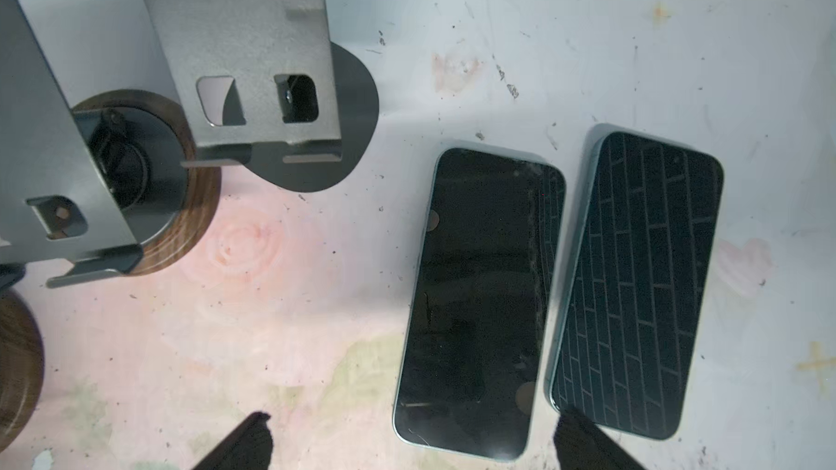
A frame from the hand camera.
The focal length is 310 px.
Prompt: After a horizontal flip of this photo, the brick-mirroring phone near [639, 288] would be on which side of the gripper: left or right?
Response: Left.

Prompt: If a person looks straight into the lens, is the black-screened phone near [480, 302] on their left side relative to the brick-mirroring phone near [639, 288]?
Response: No.

